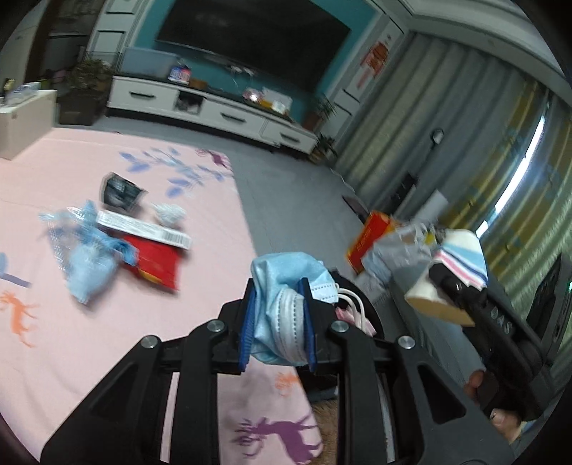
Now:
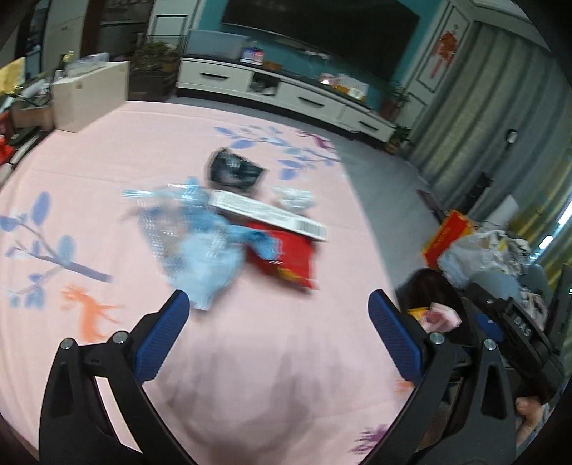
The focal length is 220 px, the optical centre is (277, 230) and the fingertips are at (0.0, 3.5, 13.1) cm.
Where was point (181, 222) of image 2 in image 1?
[74, 238]
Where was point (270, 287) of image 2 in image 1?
[141, 288]
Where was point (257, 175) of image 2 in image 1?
[135, 196]
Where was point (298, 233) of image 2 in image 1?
[163, 243]
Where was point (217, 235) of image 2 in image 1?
[93, 246]
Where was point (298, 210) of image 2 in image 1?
[169, 223]
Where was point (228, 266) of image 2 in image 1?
[102, 270]
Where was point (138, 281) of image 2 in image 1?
[48, 285]
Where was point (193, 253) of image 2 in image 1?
[77, 260]
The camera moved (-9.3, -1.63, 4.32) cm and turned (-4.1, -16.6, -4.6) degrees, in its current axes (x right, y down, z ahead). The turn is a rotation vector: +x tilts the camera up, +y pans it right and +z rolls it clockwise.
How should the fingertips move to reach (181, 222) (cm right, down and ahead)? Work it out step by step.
Same point in image 1: (74, 238)
Lens distortion: too large to triangulate
Depth ≈ 19.6 cm
Right of the camera ≈ -9.2 cm
Down from the camera ≈ -0.8 cm
Offset = (right, down, depth) − fingertips = (-9.2, -0.8, 19.6) − (0.0, 3.5, 13.1) = (-9.2, -4.3, 6.5) cm
Would closing now pinch that exact spot? no
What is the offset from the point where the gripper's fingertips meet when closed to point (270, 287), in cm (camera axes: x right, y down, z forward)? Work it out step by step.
Same point in image 1: (141, 288)
Lens distortion: too large to triangulate
Depth ≈ 22.9 cm
Right of the camera ≈ -0.8 cm
Down from the camera ≈ 6.1 cm
Offset = (right, down, depth) − fingertips = (-0.8, 6.1, 22.9) − (0.0, 3.5, 13.1) = (-0.8, 2.6, 9.8) cm
Would closing now pinch that exact spot? no
